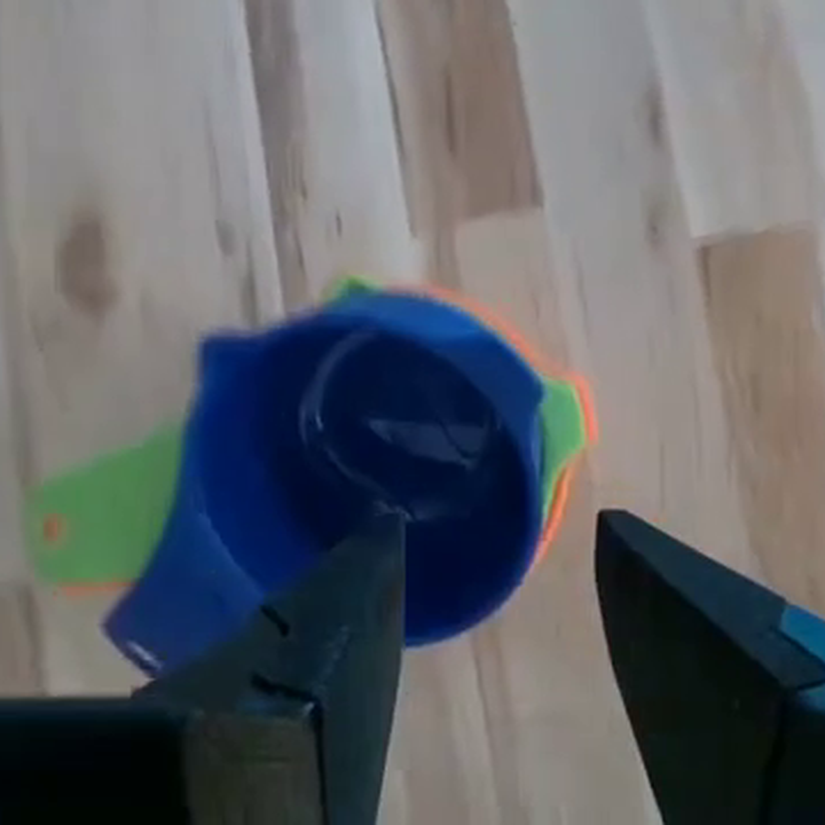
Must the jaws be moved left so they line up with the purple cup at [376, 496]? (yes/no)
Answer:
yes
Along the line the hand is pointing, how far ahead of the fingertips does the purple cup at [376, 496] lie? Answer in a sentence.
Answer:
Along where the gripper points, the separation between its tips and the purple cup at [376, 496] is 7.6 cm.
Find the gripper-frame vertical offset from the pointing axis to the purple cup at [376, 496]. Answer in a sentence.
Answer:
The up/down move of the end effector in its own frame that lines it up with the purple cup at [376, 496] is 3.1 cm down.
